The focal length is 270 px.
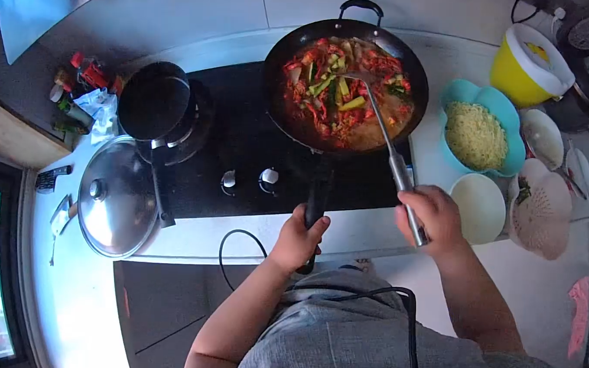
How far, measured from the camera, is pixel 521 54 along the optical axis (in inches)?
16.19

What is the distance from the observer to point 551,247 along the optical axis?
0.416 m

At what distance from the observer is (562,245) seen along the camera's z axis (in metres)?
0.408

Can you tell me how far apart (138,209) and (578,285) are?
8.074ft

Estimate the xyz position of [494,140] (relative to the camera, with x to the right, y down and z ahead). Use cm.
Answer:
(47.2, -11.2, 50.5)

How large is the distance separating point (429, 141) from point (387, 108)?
0.432ft

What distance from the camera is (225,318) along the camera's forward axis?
1.141ft

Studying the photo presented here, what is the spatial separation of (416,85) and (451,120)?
0.168 metres

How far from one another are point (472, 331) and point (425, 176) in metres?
0.337

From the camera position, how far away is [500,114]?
526 millimetres

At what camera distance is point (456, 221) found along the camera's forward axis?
0.295m

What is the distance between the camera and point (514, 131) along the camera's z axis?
1.602ft

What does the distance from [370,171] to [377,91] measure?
0.584 feet

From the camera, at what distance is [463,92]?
1.838ft

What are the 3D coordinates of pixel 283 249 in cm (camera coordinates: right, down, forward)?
(-1.8, 9.7, 39.3)

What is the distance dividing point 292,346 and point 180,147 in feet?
1.684

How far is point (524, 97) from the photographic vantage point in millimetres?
476

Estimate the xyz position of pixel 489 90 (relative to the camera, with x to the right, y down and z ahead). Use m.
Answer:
(0.516, -0.267, 0.552)
